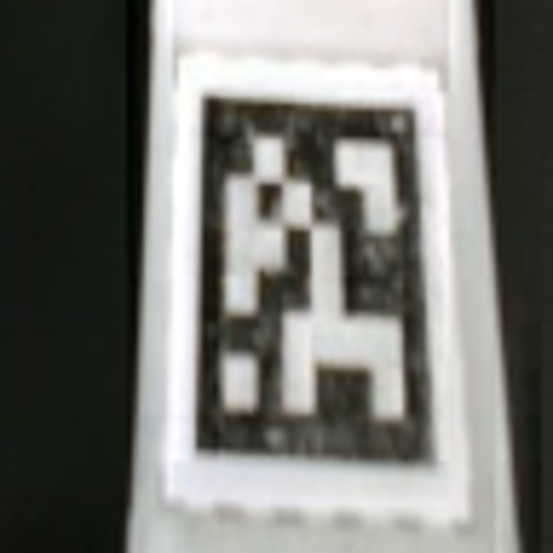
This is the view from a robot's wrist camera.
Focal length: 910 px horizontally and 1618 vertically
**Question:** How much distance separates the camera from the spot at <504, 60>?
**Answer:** about 0.123 m

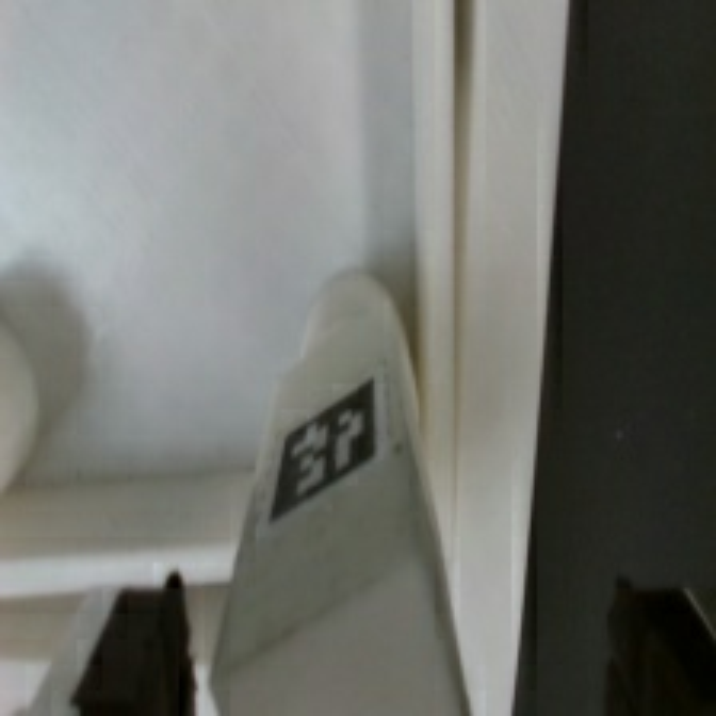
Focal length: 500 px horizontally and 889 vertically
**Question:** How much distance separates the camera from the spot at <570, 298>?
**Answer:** about 0.158 m

